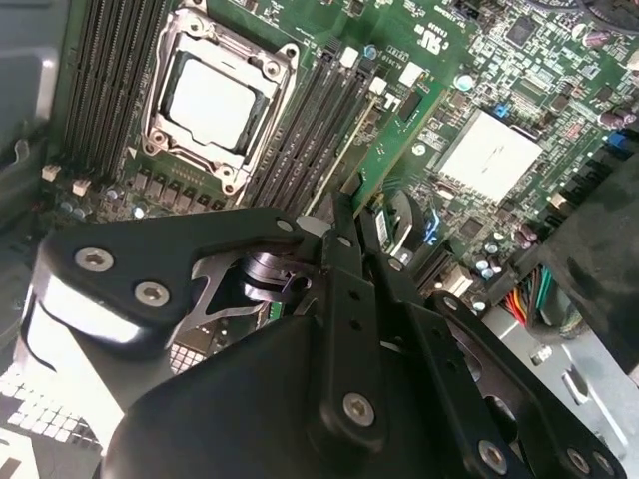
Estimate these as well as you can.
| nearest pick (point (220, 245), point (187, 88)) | Point (220, 245). |
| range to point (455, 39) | 21.0 cm. |
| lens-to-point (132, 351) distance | 7.2 cm. |
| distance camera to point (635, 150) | 21.2 cm. |
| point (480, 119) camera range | 22.2 cm. |
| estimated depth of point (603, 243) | 19.9 cm. |
